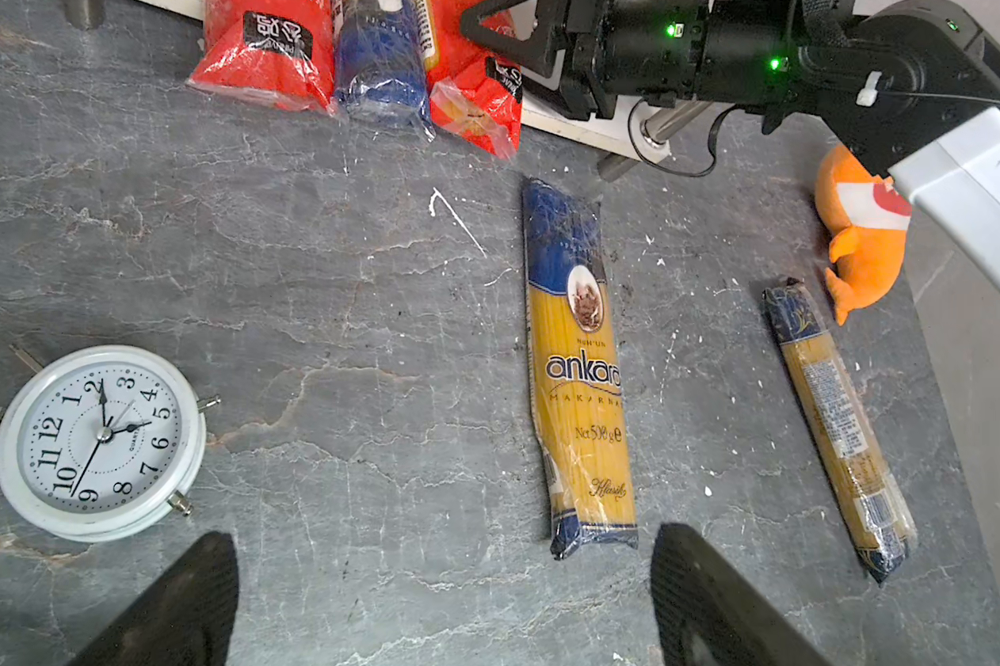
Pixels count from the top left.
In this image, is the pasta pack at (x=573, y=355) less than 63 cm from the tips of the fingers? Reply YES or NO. YES
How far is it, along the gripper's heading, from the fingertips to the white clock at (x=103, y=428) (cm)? 13.6
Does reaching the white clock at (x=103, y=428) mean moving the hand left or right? left
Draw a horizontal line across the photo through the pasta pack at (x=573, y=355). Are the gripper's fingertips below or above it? below
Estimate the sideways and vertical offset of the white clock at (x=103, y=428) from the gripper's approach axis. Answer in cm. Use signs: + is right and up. [-16.3, -9.3]
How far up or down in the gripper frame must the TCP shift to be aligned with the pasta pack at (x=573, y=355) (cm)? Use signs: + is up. -15.7
